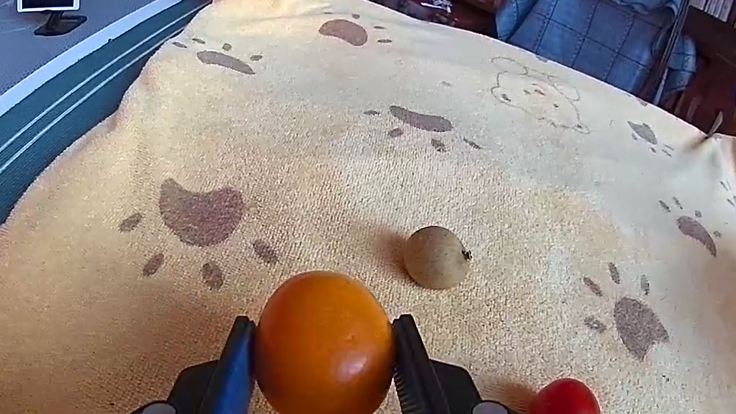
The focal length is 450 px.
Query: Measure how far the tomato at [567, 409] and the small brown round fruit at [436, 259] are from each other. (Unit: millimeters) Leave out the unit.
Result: 79
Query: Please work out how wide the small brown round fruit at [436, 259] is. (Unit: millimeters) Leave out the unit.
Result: 29
